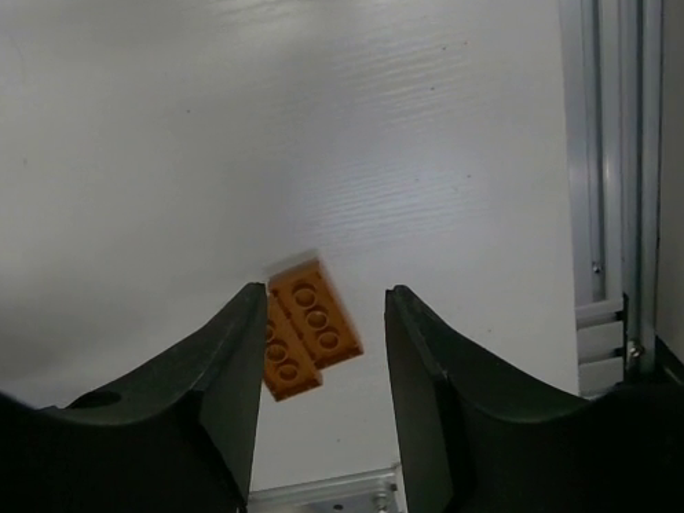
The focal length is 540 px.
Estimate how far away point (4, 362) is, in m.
0.327
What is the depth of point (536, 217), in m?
0.298
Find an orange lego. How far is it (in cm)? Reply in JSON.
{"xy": [304, 293], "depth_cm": 30.7}
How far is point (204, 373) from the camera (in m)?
0.084
